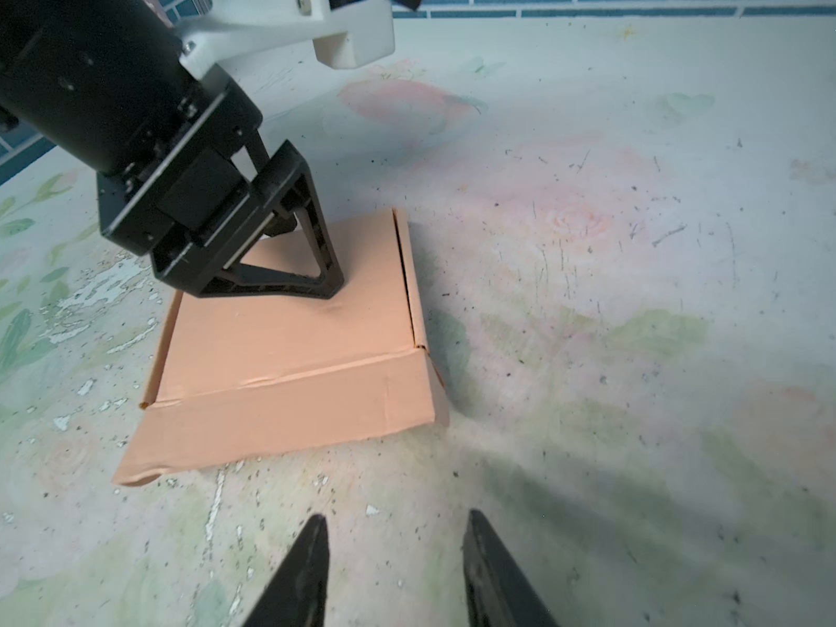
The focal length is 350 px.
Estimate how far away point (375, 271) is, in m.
0.21
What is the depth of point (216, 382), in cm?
18.4
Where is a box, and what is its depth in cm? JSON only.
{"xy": [278, 373], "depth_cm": 18.0}
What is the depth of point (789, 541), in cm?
14.2
